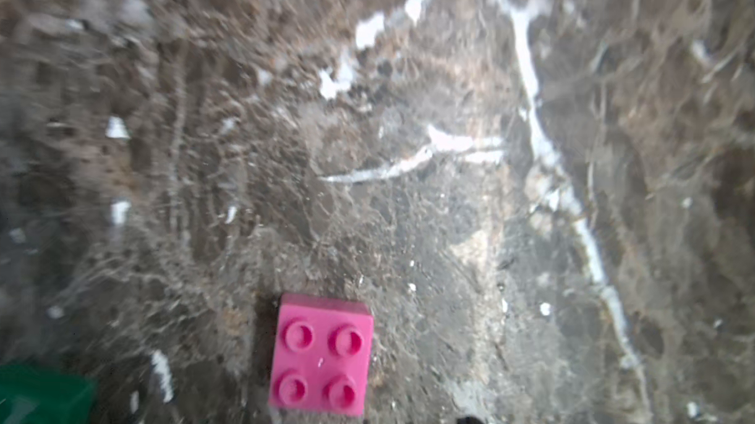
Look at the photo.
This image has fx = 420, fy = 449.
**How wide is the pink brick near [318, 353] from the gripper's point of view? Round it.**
0.03 meters

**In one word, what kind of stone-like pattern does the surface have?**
marbled

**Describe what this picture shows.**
A pink toy brick with four studs sits on a brown and grey marbled surface with white veins, with part of a green object at the lower left.

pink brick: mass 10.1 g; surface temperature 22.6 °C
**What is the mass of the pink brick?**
The mass of the pink brick is 10.1 g.

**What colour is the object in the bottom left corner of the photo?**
dark green

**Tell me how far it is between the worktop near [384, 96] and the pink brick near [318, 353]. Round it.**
0.09 meters

